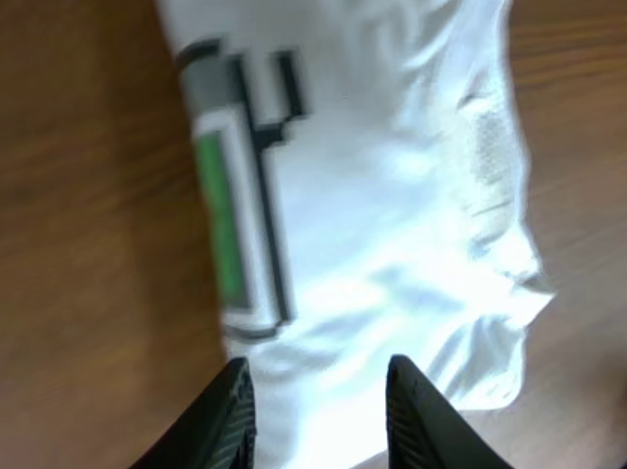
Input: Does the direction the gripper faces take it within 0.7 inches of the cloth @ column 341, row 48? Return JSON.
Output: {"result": false}
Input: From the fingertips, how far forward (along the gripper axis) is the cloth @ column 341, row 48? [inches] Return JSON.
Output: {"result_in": 5.9}
